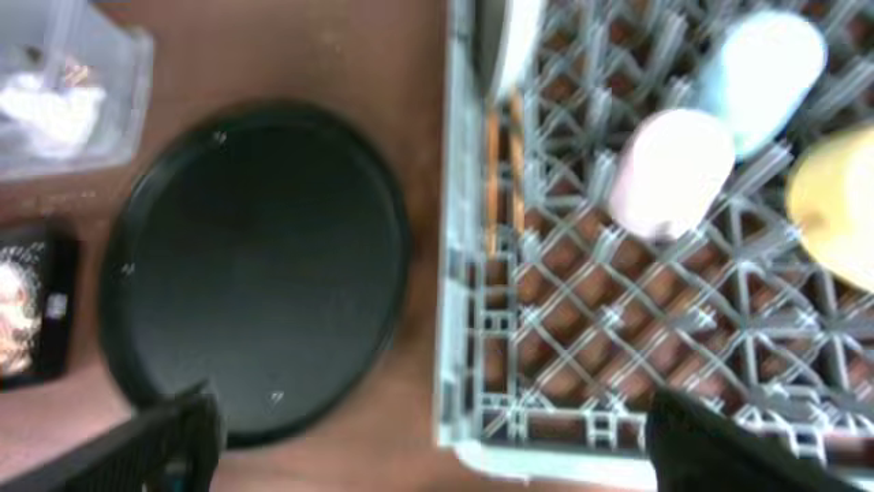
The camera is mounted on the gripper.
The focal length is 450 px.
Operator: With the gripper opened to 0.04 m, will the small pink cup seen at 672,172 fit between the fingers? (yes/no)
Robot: No
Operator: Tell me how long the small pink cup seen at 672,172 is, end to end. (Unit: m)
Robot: Roughly 0.101 m
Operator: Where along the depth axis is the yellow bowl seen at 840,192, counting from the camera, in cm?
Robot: Roughly 27.1 cm
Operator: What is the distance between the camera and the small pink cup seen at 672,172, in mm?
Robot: Roughly 277 mm
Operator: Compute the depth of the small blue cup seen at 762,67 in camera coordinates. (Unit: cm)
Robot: Roughly 27.7 cm
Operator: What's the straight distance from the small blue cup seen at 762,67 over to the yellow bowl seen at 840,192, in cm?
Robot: Roughly 9.0 cm
